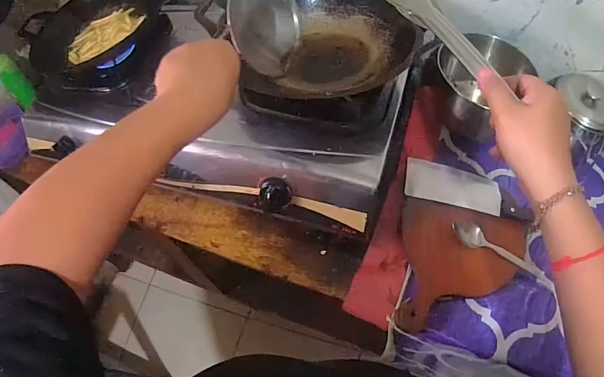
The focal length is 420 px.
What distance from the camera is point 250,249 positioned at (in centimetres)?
65.0

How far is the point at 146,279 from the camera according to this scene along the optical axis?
1548mm

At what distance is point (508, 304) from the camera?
561 millimetres

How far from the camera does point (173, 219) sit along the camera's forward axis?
68.9 centimetres

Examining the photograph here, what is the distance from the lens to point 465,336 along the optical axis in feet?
1.80

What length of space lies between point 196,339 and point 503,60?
4.210 ft

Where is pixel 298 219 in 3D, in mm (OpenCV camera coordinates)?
(-6, 49, 661)

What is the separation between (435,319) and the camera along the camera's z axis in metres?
0.56

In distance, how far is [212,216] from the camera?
26.92 inches

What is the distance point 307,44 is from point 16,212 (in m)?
0.52

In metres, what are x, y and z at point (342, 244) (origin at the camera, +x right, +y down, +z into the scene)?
(0.061, 0.083, 0.632)

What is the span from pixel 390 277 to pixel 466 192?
0.602ft

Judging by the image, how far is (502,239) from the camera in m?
0.59

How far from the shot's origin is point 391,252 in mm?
614

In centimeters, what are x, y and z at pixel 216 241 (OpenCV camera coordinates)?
(-13.6, 8.3, 65.9)
